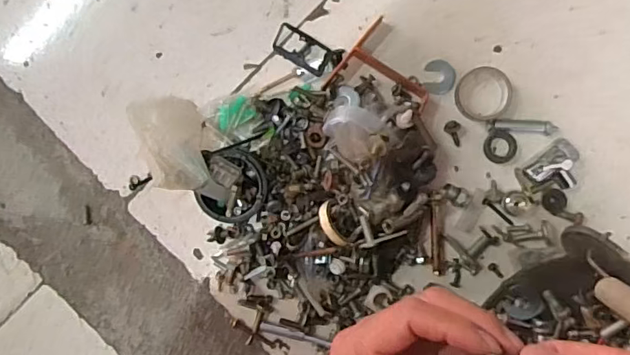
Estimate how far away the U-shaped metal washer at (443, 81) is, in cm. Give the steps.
Edges: (439, 59), (439, 95)
Physical size ≈ 3.6 cm
Size in pixels = 95 − 59 = 36 px
Focal length ≈ 510 px
Distance from the camera = focal length × physical size ÷ size in pixels = 510 × 3.6 ÷ 36 = 51.0 cm
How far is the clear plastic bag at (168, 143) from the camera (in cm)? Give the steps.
Edges: (168, 96), (168, 189)
Physical size ≈ 9.3 cm
Size in pixels = 189 − 96 = 93 px
Distance from the camera = focal length × physical size ÷ size in pixels = 510 × 9.3 ÷ 93 = 51.0 cm
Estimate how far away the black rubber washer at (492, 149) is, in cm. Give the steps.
Edges: (482, 147), (517, 147)
Physical size ≈ 3.5 cm
Size in pixels = 517 − 482 = 35 px
Distance from the camera = focal length × physical size ÷ size in pixels = 510 × 3.5 ÷ 35 = 51.0 cm
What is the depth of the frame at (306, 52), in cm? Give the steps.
Edges: (275, 36), (336, 66)
Physical size ≈ 6.9 cm
Size in pixels = √((336 − 275)² + (66 − 36)²) = 68 px
Distance from the camera = focal length × physical size ÷ size in pixels = 510 × 6.9 ÷ 68 = 51.8 cm
